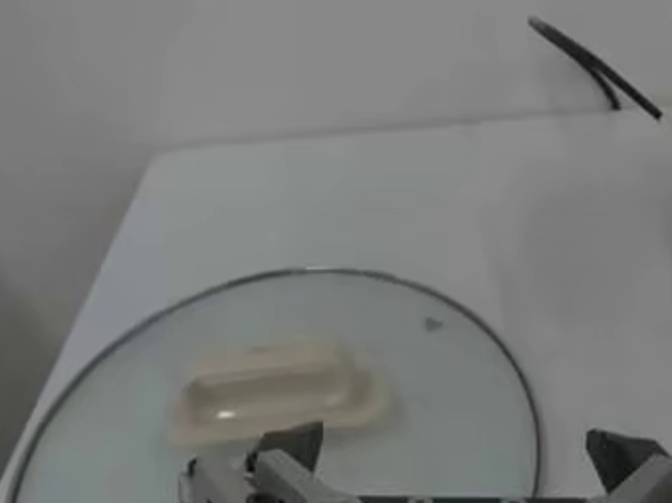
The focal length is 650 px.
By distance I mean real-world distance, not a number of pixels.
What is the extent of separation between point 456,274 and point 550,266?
0.067 meters

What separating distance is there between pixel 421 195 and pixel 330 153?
0.113 metres

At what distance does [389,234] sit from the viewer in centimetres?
50.1

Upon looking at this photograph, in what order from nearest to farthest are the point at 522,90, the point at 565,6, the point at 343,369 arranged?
the point at 343,369 < the point at 565,6 < the point at 522,90

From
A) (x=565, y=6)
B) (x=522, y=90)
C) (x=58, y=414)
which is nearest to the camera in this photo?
(x=58, y=414)

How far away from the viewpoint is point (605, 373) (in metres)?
0.370

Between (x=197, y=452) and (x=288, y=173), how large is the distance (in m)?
0.297

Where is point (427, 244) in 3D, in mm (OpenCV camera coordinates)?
(70, -5, 487)

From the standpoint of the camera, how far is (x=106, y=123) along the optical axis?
0.629 m

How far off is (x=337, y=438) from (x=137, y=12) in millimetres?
405

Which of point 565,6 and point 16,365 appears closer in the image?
point 565,6

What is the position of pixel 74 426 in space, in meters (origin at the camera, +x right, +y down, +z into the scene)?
(-0.145, 0.099, 0.382)

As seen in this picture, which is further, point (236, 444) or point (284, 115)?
point (284, 115)

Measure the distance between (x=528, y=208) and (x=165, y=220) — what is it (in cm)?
29.1

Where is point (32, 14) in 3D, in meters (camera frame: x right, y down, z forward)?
(-0.243, -0.192, 0.574)

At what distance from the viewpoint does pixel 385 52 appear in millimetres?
591

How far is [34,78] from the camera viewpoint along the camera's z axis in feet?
1.982

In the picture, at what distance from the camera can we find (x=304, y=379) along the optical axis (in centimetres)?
32.7

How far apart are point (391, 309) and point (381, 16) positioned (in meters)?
0.283

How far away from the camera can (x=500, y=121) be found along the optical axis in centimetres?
62.4

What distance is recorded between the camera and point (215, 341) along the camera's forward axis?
16.61 inches

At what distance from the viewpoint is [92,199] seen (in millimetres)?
673
